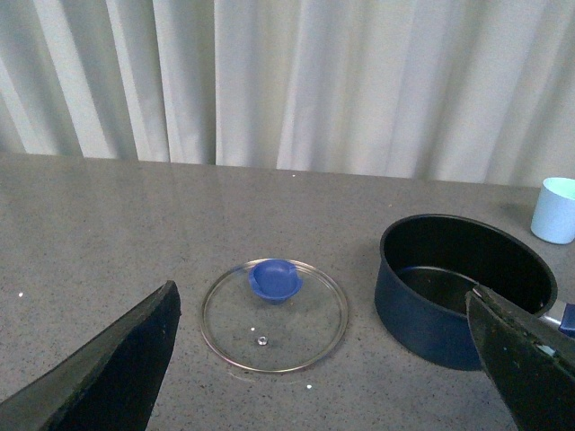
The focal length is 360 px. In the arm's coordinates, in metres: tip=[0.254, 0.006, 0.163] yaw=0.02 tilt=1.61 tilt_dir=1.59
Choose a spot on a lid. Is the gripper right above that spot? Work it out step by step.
Lid: at (260, 334)
Going straight down, the gripper lands: below the picture
Gap right in the picture ~ -0.030 m
Gap up in the picture ~ 0.207 m
Picture right, in the arm's axes = (cos(yaw), sin(yaw)) = (cos(0.02), sin(0.02)) = (1.000, 0.020)
Picture up, in the arm's axes = (-sin(yaw), cos(yaw)) = (-0.020, 1.000)
Move = gap right * picture right + gap up * picture up = -0.030 * (1.000, 0.020) + 0.207 * (-0.020, 1.000) = (-0.034, 0.206) m
New position = tip + move = (0.254, 0.006) + (-0.034, 0.206) = (0.220, 0.212) m
Length of the move = sqrt((-0.034)**2 + 0.206**2) = 0.209 m
Lined up (within 0.02 m)? 0.209 >= 0.02, so no
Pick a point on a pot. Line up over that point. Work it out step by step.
Pot: at (437, 256)
Going straight down, the gripper lands: below the picture
Gap right in the picture ~ 0.194 m
Gap up in the picture ~ 0.313 m
Picture right, in the arm's axes = (cos(yaw), sin(yaw)) = (cos(0.02), sin(0.02)) = (1.000, 0.020)
Picture up, in the arm's axes = (-sin(yaw), cos(yaw)) = (-0.020, 1.000)
Move = gap right * picture right + gap up * picture up = 0.194 * (1.000, 0.020) + 0.313 * (-0.020, 1.000) = (0.188, 0.317) m
New position = tip + move = (0.254, 0.006) + (0.188, 0.317) = (0.442, 0.323) m
Length of the move = sqrt(0.188**2 + 0.317**2) = 0.369 m
Lined up already (within 0.02 m)? 0.369 >= 0.02, so no
